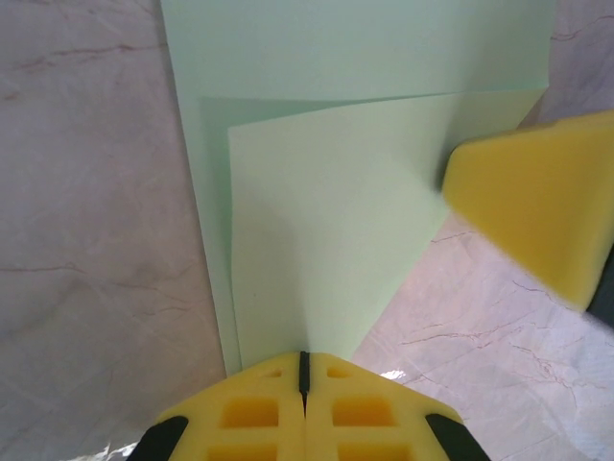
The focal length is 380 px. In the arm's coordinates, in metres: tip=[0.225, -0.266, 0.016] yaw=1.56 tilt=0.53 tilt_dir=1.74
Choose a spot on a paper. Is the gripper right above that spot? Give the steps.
Paper: at (338, 204)
Spot straight below the gripper: (300, 369)
Gap right in the image ≈ 0.010 m
Gap up in the image ≈ 0.042 m
Image right, in the arm's axes = (cos(yaw), sin(yaw)) = (cos(1.56), sin(1.56)) = (0.011, 1.000)
Image up, in the arm's axes = (-sin(yaw), cos(yaw)) = (-1.000, 0.011)
Move = gap right × image right + gap up × image up = 0.010 × (0.011, 1.000) + 0.042 × (-1.000, 0.011) = (-0.042, 0.010) m
New position = tip + move = (0.225, -0.266) + (-0.042, 0.010) = (0.183, -0.256) m
Length of the move = √((-0.042)² + 0.010²) = 0.043 m
Lined up (within 0.02 m)? 0.043 ≥ 0.02, so no
